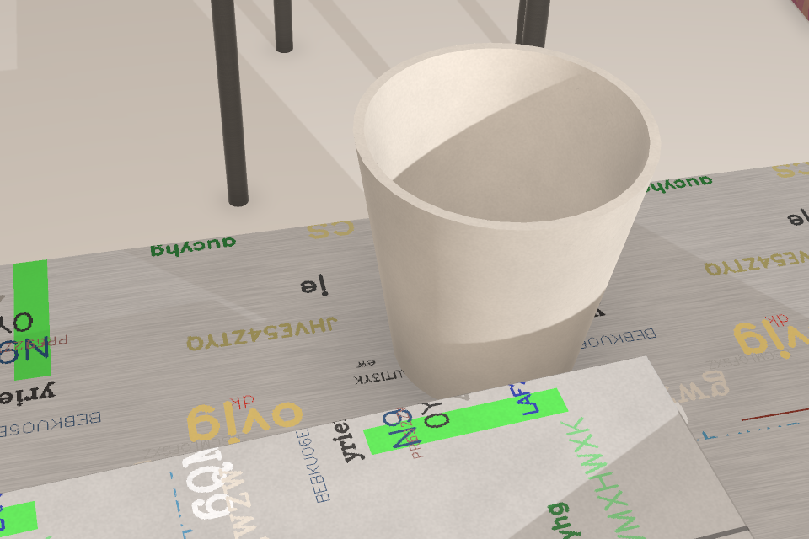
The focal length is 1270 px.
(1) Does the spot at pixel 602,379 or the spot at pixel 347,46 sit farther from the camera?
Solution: spot at pixel 347,46
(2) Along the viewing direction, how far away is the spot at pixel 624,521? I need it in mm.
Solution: 277
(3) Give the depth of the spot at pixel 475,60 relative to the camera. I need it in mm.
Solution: 381
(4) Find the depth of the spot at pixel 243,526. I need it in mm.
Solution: 273
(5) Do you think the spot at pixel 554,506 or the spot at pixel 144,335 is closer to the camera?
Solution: spot at pixel 554,506
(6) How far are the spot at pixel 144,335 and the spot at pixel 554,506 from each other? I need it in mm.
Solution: 177
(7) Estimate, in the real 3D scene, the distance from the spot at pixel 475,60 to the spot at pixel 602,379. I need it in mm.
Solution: 119
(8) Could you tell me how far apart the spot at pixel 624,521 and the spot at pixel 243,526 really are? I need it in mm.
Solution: 83
